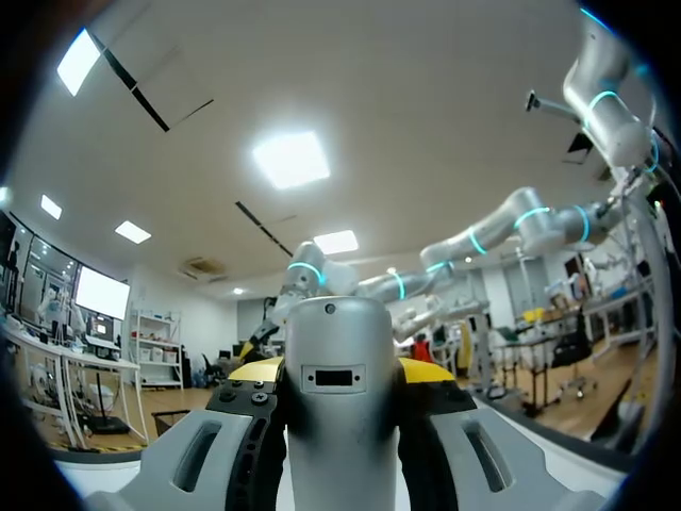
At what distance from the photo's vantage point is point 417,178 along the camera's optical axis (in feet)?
7.705

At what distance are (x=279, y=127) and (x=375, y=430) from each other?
79.73 inches

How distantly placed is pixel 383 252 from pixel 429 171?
80.10 inches

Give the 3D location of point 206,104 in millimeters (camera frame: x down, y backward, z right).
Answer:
(-1244, -1185, -1088)

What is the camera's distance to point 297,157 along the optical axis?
1.841 m

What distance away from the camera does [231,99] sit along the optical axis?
1222 millimetres

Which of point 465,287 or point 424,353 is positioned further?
point 465,287

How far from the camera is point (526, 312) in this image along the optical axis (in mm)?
3548

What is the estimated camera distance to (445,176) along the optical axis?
90.55 inches

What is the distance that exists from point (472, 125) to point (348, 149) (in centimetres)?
125.4

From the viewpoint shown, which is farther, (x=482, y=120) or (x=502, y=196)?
(x=502, y=196)

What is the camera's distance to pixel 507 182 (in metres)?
2.321

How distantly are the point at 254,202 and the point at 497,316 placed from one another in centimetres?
517.2

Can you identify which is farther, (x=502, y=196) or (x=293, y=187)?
(x=502, y=196)

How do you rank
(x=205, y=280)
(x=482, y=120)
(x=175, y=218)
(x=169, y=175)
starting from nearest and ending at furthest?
(x=482, y=120) → (x=169, y=175) → (x=175, y=218) → (x=205, y=280)

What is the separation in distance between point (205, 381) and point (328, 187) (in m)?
4.922

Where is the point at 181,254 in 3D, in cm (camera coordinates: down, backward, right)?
(-15.4, -329.3, -296.8)

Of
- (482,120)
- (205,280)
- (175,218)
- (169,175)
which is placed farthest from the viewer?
(205,280)

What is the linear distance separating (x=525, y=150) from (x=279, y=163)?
2726 mm

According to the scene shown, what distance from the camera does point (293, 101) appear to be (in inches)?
54.38

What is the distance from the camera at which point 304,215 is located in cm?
284.2

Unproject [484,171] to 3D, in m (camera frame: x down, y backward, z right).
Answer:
(-1.103, -2.184, 1.672)

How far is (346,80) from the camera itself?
1257 millimetres
